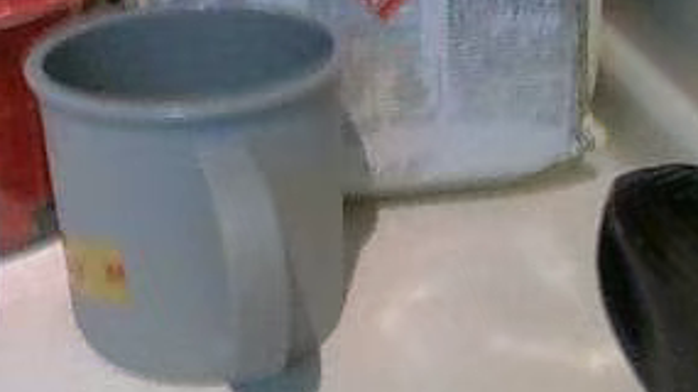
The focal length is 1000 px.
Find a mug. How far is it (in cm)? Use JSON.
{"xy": [187, 187], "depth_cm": 22.8}
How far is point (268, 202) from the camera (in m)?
0.214
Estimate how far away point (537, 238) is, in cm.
30.3
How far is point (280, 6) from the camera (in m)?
0.286
